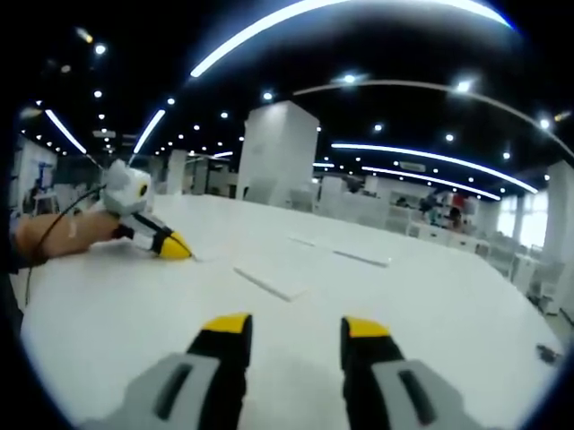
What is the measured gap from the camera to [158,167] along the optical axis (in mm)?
4868

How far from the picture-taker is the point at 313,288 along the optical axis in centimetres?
25.2

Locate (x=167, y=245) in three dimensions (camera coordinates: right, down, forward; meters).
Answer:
(-0.197, 0.027, 0.247)

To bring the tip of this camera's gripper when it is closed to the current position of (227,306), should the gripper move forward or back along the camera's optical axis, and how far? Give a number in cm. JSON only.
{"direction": "forward", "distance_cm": 5.2}

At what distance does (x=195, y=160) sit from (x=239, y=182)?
292.3 cm

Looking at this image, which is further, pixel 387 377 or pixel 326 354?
pixel 326 354

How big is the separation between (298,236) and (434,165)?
611.4 cm

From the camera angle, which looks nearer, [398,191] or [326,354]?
[326,354]

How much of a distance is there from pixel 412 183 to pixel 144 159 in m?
8.748

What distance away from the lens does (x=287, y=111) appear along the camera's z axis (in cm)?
286.5

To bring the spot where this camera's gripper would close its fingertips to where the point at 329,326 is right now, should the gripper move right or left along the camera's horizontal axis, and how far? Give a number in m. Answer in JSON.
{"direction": "right", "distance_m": 0.026}

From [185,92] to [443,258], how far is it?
4.361m

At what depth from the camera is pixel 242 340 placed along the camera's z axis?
81mm

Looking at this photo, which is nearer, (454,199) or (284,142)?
(284,142)

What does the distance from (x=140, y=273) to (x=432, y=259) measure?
69.7 centimetres

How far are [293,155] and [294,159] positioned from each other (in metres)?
0.070

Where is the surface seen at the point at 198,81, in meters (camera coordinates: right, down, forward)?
(-1.704, -2.657, 2.290)

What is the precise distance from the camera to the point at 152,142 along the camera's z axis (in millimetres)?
4550

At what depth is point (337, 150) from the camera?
538.5 centimetres

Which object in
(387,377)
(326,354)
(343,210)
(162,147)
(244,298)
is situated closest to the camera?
(387,377)

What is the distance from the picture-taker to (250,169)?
135.50 inches

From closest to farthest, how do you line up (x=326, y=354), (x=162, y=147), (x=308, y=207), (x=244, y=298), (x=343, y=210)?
(x=326, y=354) < (x=244, y=298) < (x=343, y=210) < (x=308, y=207) < (x=162, y=147)

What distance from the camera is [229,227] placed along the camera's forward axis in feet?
1.777

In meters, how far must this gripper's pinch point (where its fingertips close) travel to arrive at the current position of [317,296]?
0.109

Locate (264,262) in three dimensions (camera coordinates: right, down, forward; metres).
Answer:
(-0.050, 0.058, 0.322)

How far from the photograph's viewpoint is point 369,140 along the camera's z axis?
4.461 meters

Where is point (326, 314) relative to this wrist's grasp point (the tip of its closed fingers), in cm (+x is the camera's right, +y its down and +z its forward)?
(2.5, 4.0, 6.4)
